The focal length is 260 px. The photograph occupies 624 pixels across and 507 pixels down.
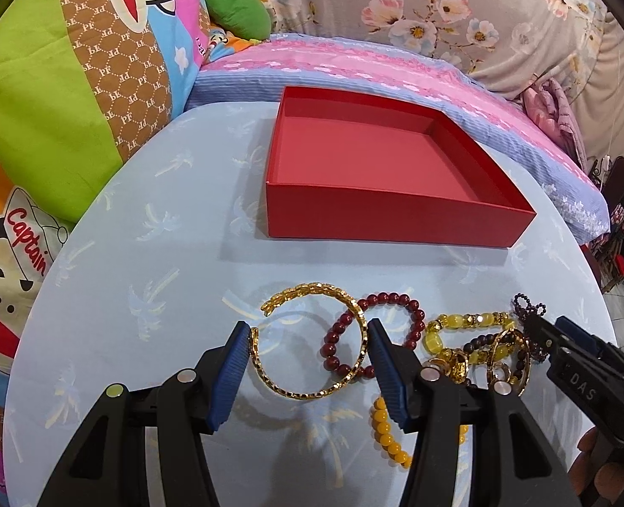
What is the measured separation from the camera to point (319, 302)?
0.162 meters

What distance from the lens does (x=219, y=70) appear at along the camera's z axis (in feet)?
1.312

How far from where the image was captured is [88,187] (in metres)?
0.204

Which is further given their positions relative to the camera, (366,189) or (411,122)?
(411,122)

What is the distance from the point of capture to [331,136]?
30.3 cm

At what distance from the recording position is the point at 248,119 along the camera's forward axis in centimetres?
32.8

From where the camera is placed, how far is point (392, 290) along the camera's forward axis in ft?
0.565

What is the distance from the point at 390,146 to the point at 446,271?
0.632ft

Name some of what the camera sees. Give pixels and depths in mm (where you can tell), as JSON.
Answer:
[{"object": "yellow stone bracelet", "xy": [466, 325]}, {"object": "gold bangle", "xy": [318, 388]}, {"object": "dark red bead bracelet", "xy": [390, 308]}, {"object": "open red box", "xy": [373, 168], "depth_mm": 264}, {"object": "orange bead bracelet", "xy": [386, 435]}, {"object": "round light-blue table", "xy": [145, 245], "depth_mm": 175}]

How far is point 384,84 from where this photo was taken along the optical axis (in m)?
0.429

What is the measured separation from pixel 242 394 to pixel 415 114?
0.403 metres

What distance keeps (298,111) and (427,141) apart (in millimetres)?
194

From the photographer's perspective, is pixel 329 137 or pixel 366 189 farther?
pixel 329 137

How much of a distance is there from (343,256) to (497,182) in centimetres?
20.2

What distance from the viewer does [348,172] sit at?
25.3 cm

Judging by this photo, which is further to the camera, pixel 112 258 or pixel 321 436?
pixel 112 258

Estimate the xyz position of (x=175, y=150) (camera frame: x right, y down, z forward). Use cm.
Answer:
(-16.4, -12.5, 26.4)

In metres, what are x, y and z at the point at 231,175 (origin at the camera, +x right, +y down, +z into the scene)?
(-0.078, -0.076, 0.236)
